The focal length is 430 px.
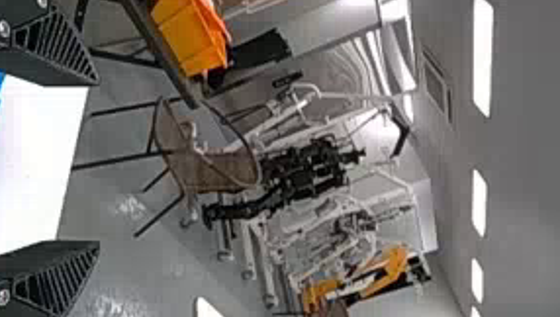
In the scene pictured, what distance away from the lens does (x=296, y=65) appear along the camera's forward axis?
489.6 centimetres

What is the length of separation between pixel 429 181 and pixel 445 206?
1.593 feet

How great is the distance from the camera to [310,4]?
5.179 metres

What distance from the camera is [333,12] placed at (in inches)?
201.87

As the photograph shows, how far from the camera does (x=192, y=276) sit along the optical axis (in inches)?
111.95

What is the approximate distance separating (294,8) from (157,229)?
3558 mm

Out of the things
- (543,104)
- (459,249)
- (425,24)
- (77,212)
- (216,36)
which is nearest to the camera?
(216,36)

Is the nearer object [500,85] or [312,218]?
[500,85]

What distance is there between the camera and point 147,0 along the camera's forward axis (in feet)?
4.501

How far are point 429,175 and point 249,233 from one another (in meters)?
3.862

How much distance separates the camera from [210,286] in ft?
10.125

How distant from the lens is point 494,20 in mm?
3493

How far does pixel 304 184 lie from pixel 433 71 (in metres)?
2.654

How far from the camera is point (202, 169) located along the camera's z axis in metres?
2.101

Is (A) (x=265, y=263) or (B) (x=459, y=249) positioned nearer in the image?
(A) (x=265, y=263)

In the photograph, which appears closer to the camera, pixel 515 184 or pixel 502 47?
pixel 502 47

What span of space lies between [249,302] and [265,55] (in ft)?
9.396

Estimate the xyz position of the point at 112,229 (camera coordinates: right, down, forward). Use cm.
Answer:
(-86.5, 36.9, 211.5)

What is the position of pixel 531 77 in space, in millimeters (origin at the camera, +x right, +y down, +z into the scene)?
(1854, -604, 3332)

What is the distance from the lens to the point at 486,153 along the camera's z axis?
4.754 metres

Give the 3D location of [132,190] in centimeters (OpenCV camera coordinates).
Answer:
(-88.3, 19.3, 245.6)

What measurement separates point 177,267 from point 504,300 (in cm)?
532.2

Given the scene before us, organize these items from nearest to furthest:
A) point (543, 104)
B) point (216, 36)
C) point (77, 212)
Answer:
1. point (216, 36)
2. point (77, 212)
3. point (543, 104)
